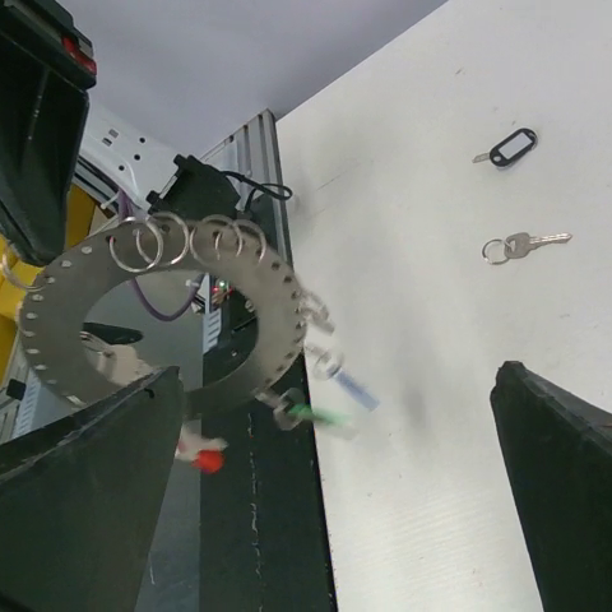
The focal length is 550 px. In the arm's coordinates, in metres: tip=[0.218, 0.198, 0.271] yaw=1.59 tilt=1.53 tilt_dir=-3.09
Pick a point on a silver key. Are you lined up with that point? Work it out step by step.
Silver key: pixel (519, 242)
Where the gripper would land, going straight down: (578, 558)
Offset right in the picture ≈ 0.014 m (measured in the arm's xy plane; from this camera angle, the point appears left of the landing spot)
Offset up in the picture ≈ 0.245 m
Picture right, in the arm's axes = (cos(yaw), sin(yaw)) = (cos(1.59), sin(1.59)) = (-0.019, 1.000)
Picture up, in the arm's axes = (-sin(yaw), cos(yaw)) = (-1.000, -0.019)
Move = offset right * picture right + offset up * picture up = 0.014 * (-0.019, 1.000) + 0.245 * (-1.000, -0.019) = (-0.245, 0.009) m
Target = tip + move = (0.218, 0.198) + (-0.245, 0.009) = (-0.027, 0.207) m
Distance to move = sqrt((-0.245)^2 + 0.009^2) = 0.245 m
Lined up (within 0.02 m)? 0.245 >= 0.02, so no
